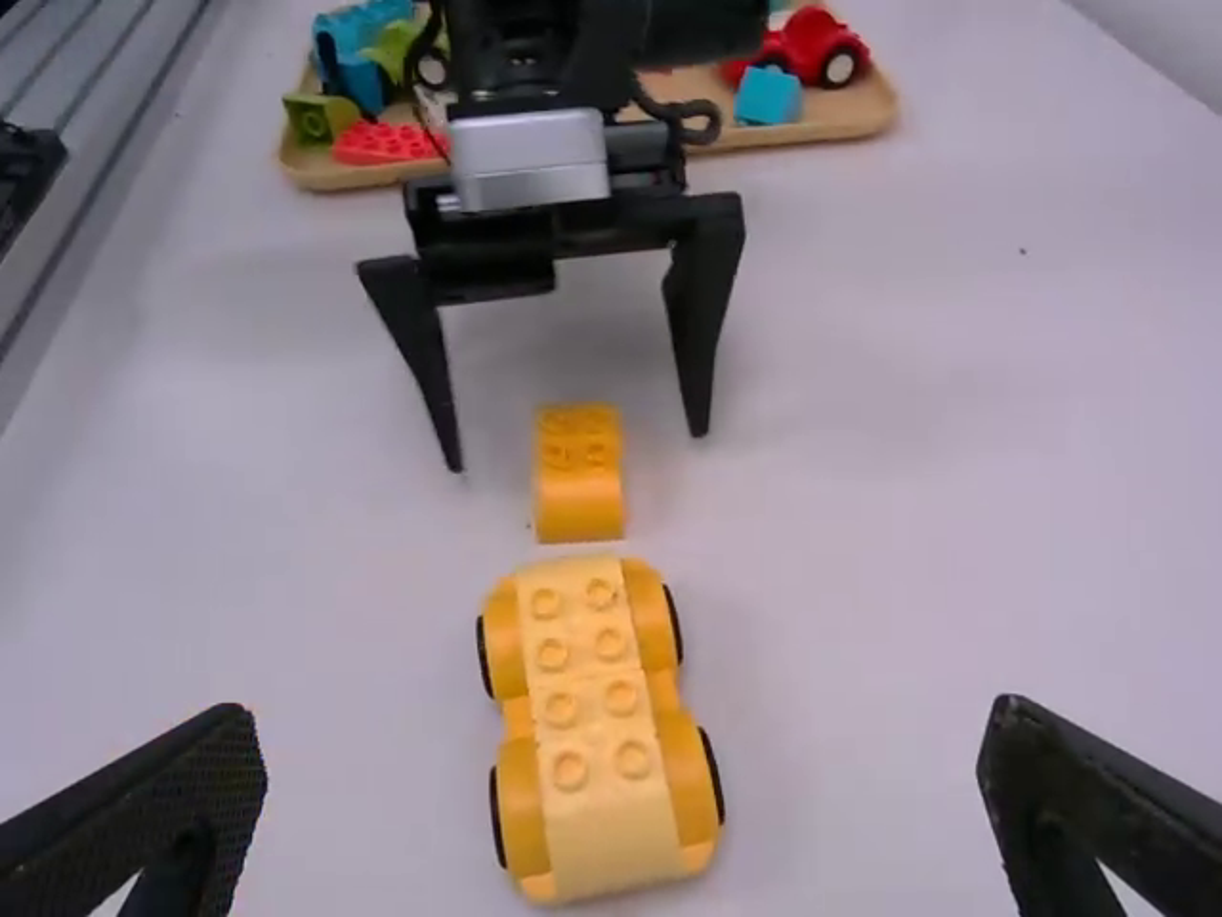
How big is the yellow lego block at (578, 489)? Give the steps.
True size ≈ 5.3 cm
Edge pixels: (574, 405), (581, 541)
Apparent size = √((581 − 574)² + (541 − 405)²) = 136 px
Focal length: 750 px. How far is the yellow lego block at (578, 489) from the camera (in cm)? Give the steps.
Depth = focal length × true size ÷ apparent size = 750 × 5.3 ÷ 136 = 29.2 cm
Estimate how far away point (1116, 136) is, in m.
0.445
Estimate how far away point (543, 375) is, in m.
0.331
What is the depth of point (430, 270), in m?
0.259
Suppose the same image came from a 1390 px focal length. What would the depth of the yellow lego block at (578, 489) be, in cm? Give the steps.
Depth = focal length × true size ÷ apparent size = 1390 × 5.3 ÷ 136 = 54.2 cm
